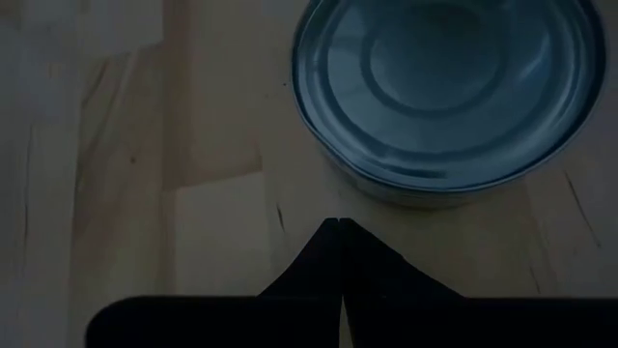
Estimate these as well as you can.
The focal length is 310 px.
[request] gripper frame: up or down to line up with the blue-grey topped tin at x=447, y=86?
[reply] up
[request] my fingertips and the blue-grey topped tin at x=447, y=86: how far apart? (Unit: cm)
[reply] 5.8
